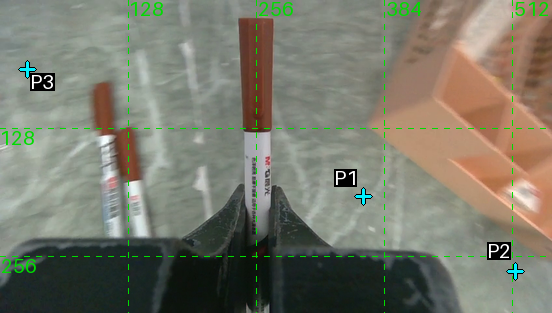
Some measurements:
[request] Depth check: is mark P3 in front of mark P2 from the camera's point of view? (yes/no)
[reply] Yes
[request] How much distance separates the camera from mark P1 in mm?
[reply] ~293 mm
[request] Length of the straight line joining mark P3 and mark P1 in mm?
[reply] ~309 mm
